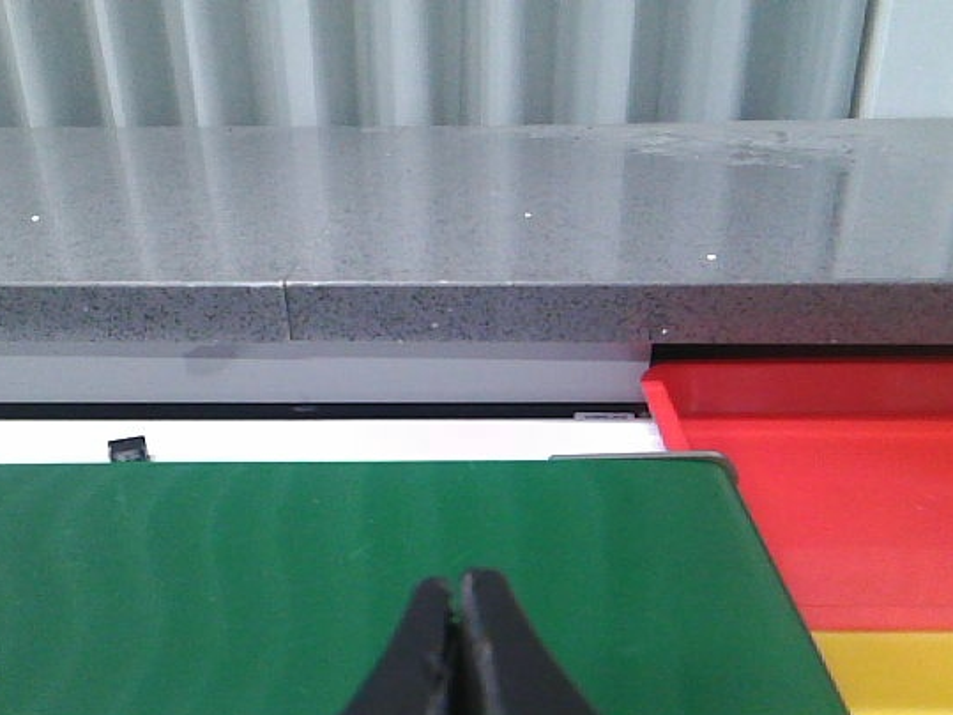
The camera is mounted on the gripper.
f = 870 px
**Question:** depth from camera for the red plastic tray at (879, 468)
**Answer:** 49.1 cm.

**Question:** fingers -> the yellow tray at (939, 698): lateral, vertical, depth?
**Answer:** The fingertips need to go 18.0 cm to the right, 15.0 cm down and 17.5 cm forward.

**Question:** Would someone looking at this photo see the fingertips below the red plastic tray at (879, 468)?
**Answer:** Yes.

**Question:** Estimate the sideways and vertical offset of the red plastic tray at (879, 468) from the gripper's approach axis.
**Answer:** Aligning the claw with the red plastic tray at (879, 468) in the gripper frame takes 23.4 cm to the right and 13.5 cm down.

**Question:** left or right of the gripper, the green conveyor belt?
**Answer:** I'm going with left.

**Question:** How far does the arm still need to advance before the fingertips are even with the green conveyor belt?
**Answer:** Estimated 16.3 cm.

